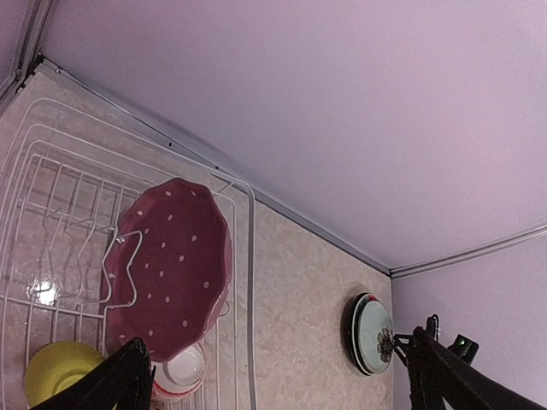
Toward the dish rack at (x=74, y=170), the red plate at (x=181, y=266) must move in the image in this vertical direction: up.
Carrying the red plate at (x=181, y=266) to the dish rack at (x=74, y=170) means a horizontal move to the left in the frame.
